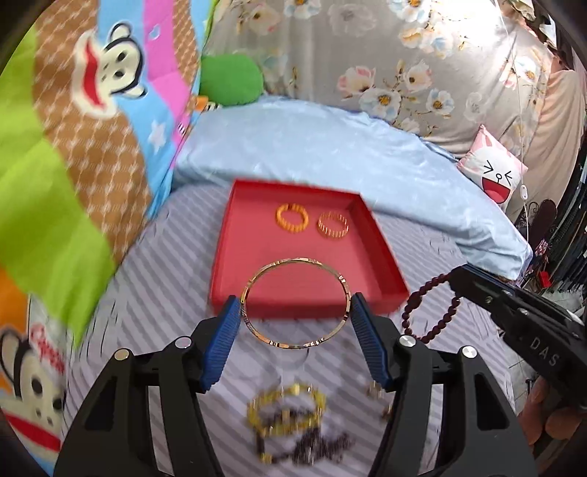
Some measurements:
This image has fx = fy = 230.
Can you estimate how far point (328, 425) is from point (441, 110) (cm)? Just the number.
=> 136.5
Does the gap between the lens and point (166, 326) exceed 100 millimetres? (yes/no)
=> yes
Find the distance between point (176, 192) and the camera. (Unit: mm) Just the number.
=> 403
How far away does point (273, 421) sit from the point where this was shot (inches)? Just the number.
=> 6.6
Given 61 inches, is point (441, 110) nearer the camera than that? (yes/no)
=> yes
